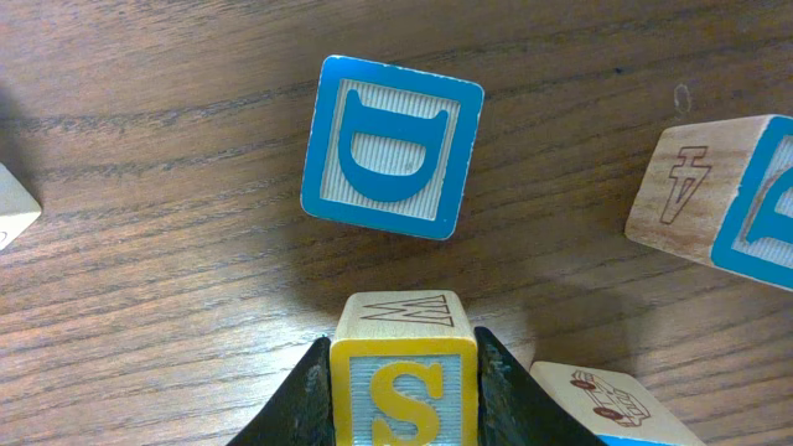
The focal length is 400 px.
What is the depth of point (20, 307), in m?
0.11
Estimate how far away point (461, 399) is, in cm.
8.1
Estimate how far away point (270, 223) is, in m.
0.11
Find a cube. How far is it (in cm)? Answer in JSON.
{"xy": [394, 123], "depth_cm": 7.4}
